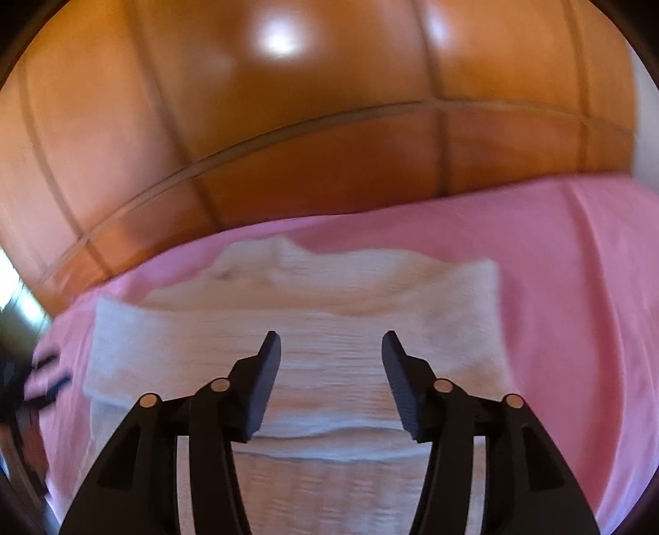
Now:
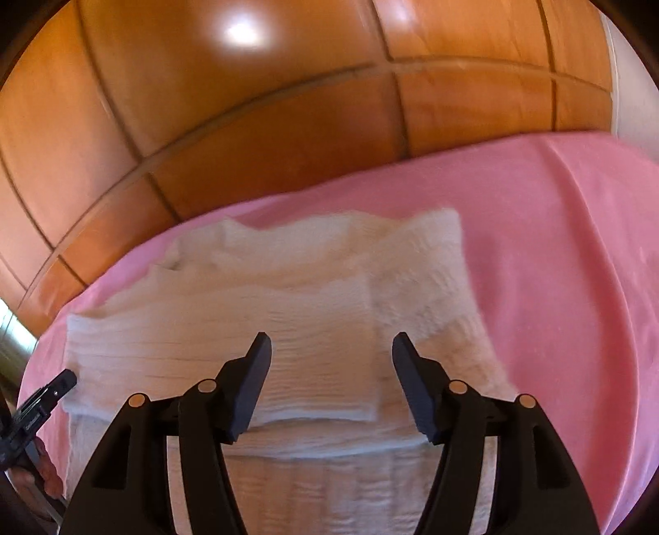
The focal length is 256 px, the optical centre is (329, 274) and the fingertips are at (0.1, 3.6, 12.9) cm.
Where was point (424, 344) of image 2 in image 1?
[460, 371]
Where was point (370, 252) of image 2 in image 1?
[422, 292]
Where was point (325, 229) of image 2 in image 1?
[379, 263]
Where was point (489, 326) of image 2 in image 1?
[510, 359]
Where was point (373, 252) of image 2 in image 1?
[424, 292]
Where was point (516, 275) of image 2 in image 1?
[536, 318]
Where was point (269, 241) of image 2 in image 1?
[324, 267]
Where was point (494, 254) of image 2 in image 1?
[520, 299]
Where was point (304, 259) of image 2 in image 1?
[359, 289]
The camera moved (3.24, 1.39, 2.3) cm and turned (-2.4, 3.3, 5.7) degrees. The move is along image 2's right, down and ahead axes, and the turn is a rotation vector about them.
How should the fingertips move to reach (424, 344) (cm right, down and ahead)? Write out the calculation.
Same point in image 1: (460, 371)
Lens distortion: too large to triangulate
Depth by eye ≈ 13.7 cm
Right of the camera ≈ 5.5 cm
Down from the camera ≈ 4.1 cm
Offset = (right, down, depth) − fingertips = (5.5, 4.1, 13.7) − (0.1, 3.6, 12.9) = (5.4, 0.5, 0.8) cm
Would the fingertips close on that exact spot? no
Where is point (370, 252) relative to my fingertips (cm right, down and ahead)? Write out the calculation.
Same point in image 1: (422, 292)
Lens distortion: too large to triangulate
Depth by eye ≈ 19.3 cm
Right of the camera = (x − centre x) × depth ÷ focal length = (370 − 329) × 19.3 ÷ 256 = 3.1 cm
Down from the camera = (y − centre y) × depth ÷ focal length = (252 − 274) × 19.3 ÷ 256 = -1.7 cm
Offset = (right, down, depth) − fingertips = (3.1, -1.7, 19.3) − (0.1, 3.6, 12.9) = (3.0, -5.3, 6.4) cm
Would the fingertips close on that exact spot? no
